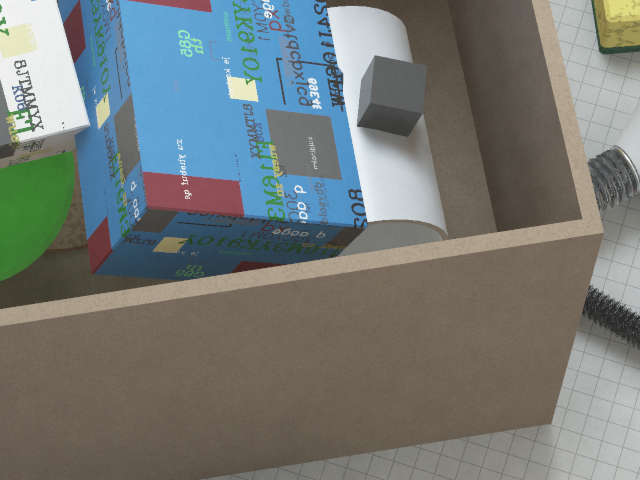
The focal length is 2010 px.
**Question:** Need to know the nearer one: pixel x=526, y=263 or the cube at x=391, y=95.
A. the cube at x=391, y=95 B. pixel x=526, y=263
**Answer:** B.

**Question:** Estimate the true distance between the cube at x=391, y=95 and pixel x=127, y=325.
A. 21 centimeters B. 10 centimeters
**Answer:** A.

**Question:** Which is the closer of the two, pixel x=83, y=43 or pixel x=467, y=226?
A. pixel x=467, y=226 B. pixel x=83, y=43
**Answer:** B.

**Question:** Pixel x=411, y=144 and pixel x=133, y=383: which is further from the camera?
A. pixel x=133, y=383 B. pixel x=411, y=144
**Answer:** B.

**Question:** depth from camera for pixel x=416, y=14
A. 170 centimeters B. 101 centimeters
**Answer:** B.

